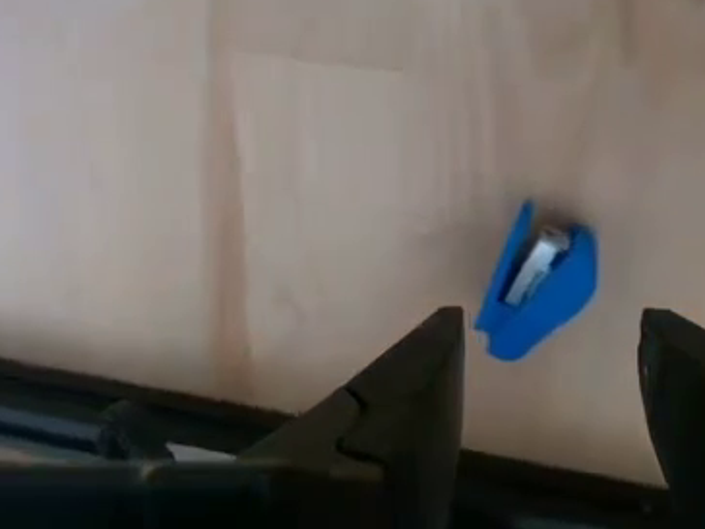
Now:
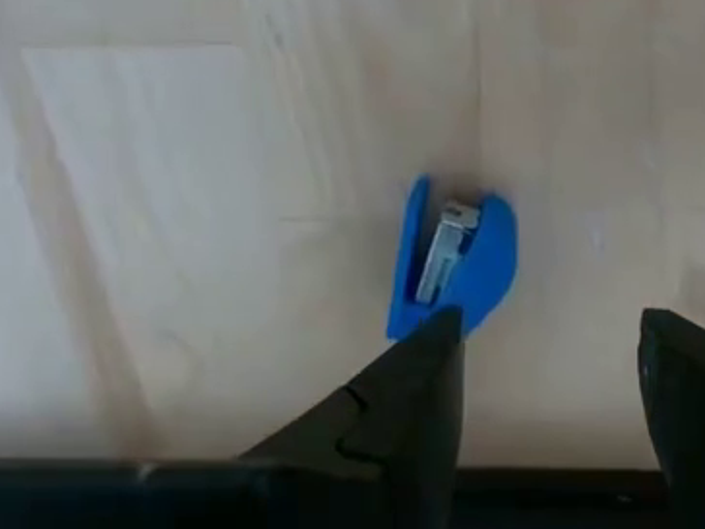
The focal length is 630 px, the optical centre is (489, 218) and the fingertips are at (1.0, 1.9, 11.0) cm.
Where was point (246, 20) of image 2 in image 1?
[414, 55]
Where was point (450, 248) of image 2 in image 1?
[544, 263]
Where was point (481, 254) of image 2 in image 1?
[566, 272]
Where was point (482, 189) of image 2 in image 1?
[575, 219]
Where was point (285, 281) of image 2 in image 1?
[394, 268]
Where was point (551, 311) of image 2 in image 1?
[616, 330]
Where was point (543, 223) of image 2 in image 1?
[622, 255]
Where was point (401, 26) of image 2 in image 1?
[535, 78]
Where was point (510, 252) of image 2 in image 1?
[591, 274]
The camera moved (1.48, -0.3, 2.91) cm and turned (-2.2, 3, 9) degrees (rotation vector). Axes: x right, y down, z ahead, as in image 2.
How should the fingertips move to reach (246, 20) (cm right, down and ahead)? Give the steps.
In image 1: (414, 55)
Lens distortion: small
Corrected for the turn = (414, 55) rotated by (2.2, -3, -9) degrees = (352, 44)
Shift in x = 352 - 246 = 106 px
Pixels from centre = 352 - 489 = -137 px
Depth = (focal length × move right - pixels from centre × move ahead) / shift = (630 × 1.48 - (-137) × 2.91) / 106 = (932.4 - (-398.67)) / 106 = 1331.07 / 106 = 12.6 cm
Right of the camera = (x - centre x) × depth / focal length = (246 - 489) × 12.6 / 630 = -4.9 cm
Down from the camera = (y - centre y) × depth / focal length = (20 - 218) × 12.6 / 630 = -4.0 cm
From the fingertips = (right, down, depth) - fingertips = (-4.9, -4.0, 12.6) - (1.0, 1.9, 11.0) = (-5.9, -5.9, 1.6) cm
Would closing now pinch that exact spot? no
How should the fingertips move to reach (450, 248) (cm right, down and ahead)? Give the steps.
In image 1: (544, 263)
Lens distortion: small
Corrected for the turn = (544, 263) rotated by (2.2, -3, -9) degrees = (515, 232)
Shift in x = 515 - 450 = 65 px
Pixels from centre = 515 - 489 = 26 px
Depth = (focal length × move right - pixels from centre × move ahead) / shift = (630 × 1.48 - 26 × 2.91) / 65 = (932.4 - 75.66) / 65 = 856.74 / 65 = 13.2 cm
Right of the camera = (x - centre x) × depth / focal length = (450 - 489) × 13.2 / 630 = -0.8 cm
Down from the camera = (y - centre y) × depth / focal length = (248 - 218) × 13.2 / 630 = 0.6 cm
From the fingertips = (right, down, depth) - fingertips = (-0.8, 0.6, 13.2) - (1.0, 1.9, 11.0) = (-1.8, -1.3, 2.2) cm
Would closing now pinch that exact spot? no
